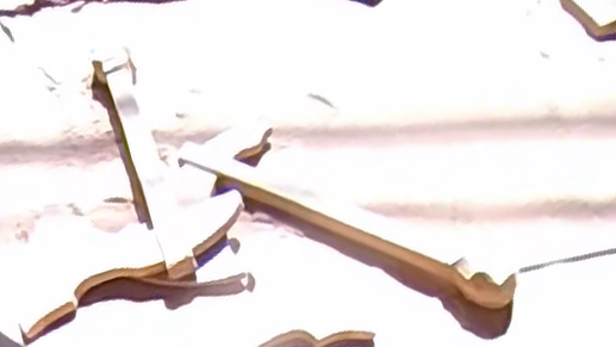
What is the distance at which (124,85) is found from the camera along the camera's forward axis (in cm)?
105.6

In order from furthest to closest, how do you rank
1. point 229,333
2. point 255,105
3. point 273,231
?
point 255,105, point 273,231, point 229,333

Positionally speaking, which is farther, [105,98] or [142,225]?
[105,98]

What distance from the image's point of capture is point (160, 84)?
3.506ft

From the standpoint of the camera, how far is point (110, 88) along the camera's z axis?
3.482ft

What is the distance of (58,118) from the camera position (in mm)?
1083

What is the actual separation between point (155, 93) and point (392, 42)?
0.31 m

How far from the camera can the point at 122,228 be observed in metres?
0.92

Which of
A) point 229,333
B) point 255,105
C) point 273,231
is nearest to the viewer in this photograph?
point 229,333

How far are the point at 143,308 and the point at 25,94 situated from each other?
1.244 ft

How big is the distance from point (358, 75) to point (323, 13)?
12.1cm

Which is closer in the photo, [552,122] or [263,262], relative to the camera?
[263,262]

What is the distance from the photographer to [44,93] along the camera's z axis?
1.07 meters

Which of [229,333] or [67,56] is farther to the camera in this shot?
[67,56]

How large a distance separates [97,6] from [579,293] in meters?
0.70

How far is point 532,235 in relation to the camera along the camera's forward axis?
929 mm

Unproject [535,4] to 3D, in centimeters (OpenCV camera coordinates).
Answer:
(28.5, -21.3, 115.5)

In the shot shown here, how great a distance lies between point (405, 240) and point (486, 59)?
0.32 meters

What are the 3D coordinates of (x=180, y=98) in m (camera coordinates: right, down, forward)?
(-0.154, -0.091, 1.061)

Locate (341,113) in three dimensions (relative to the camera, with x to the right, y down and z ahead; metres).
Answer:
(0.039, -0.070, 1.055)

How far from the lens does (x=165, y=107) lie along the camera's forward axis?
104.7cm

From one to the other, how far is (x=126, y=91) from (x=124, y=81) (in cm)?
1.7

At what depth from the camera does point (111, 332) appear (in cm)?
83.0
